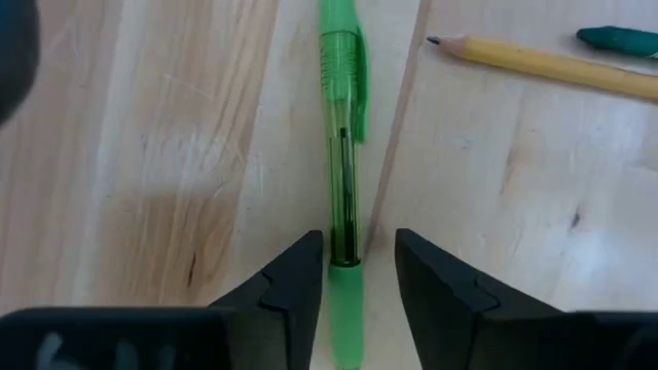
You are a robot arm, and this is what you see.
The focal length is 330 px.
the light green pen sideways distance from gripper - 6 mm left
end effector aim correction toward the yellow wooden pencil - 71 mm right, 55 mm up
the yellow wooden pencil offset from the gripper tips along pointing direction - 23 mm
